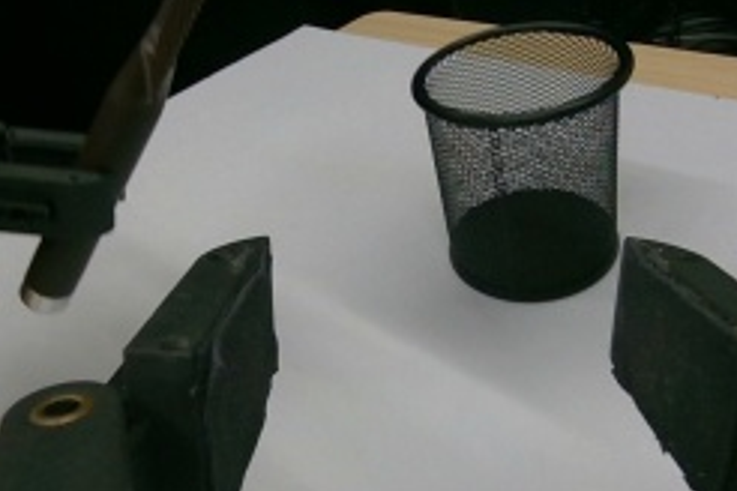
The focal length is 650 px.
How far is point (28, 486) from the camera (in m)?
0.06
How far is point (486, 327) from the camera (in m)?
0.29
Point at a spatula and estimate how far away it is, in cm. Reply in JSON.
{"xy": [163, 34], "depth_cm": 19.5}
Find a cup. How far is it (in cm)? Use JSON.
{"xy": [525, 157], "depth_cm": 25.0}
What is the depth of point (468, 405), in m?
0.26
